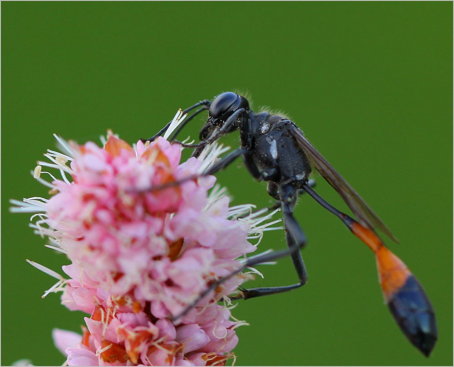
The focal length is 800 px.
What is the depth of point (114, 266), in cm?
3.3
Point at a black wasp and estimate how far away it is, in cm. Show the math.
Position in the image: (291, 180)
Edge pixels: (207, 101), (436, 337)
Size in the image = sqrt((436 - 207)^2 + (337 - 101)^2) = 329 px
Physical size ≈ 1.8 cm
Distance from the camera = focal length * physical size / size in the image = 800 * 1.8 / 329 = 4.4 cm
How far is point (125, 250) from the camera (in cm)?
3.3
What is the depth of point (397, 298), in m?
0.040
